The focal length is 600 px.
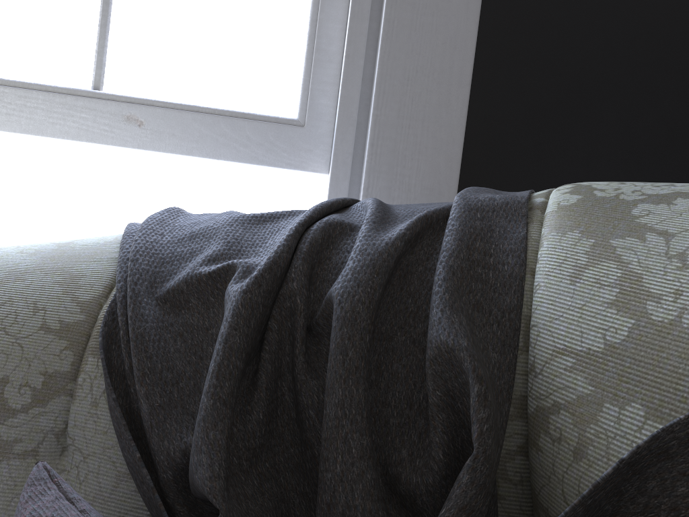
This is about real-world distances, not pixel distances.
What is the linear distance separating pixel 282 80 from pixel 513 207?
78cm

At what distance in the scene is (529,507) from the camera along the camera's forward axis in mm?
451

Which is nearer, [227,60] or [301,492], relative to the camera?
[301,492]

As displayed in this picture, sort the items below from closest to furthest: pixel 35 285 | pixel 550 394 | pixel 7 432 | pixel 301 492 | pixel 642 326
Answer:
pixel 642 326
pixel 550 394
pixel 301 492
pixel 7 432
pixel 35 285

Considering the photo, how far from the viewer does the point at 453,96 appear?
3.64 feet

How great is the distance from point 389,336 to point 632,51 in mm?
1102

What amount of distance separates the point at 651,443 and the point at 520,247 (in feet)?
0.67

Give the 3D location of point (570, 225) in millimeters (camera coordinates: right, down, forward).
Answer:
(182, -36, 479)

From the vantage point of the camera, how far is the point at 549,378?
0.42 metres

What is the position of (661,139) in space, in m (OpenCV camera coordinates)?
(0.68, -0.28, 1.28)

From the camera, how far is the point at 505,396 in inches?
17.3

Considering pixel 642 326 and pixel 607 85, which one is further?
pixel 607 85

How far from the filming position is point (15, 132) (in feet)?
3.72

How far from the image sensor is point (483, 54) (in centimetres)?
125

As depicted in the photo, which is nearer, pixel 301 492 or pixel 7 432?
pixel 301 492

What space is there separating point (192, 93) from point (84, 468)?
0.85m

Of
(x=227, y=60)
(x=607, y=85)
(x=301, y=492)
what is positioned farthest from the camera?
(x=607, y=85)

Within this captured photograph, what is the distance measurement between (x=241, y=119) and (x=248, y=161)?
0.08 m

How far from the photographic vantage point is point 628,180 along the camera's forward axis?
4.21 ft

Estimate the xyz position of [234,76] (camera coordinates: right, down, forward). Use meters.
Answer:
(-0.22, -0.39, 1.18)

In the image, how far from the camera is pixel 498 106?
126 centimetres

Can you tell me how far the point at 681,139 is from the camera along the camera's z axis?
1.29 metres

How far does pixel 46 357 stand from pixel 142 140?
70 cm
